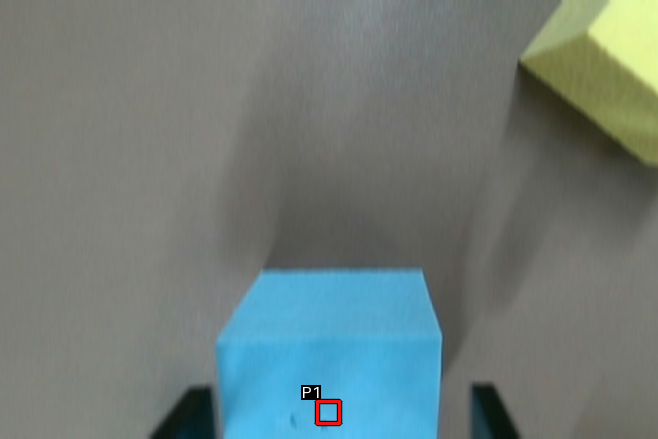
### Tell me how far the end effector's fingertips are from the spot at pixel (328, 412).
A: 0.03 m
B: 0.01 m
A: 0.03 m

